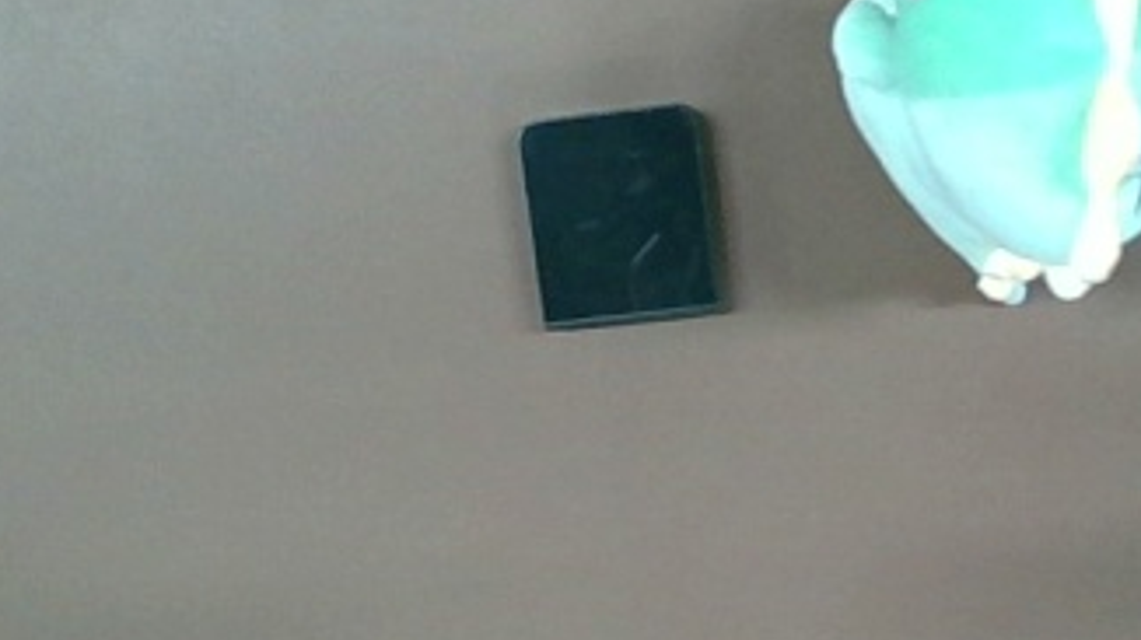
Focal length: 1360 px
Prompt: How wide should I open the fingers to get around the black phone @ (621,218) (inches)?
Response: Approximately 3.0 inches.

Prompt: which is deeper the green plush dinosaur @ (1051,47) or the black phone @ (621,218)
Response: The black phone is further.

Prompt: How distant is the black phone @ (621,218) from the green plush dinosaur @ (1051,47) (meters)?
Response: approx 0.223 meters

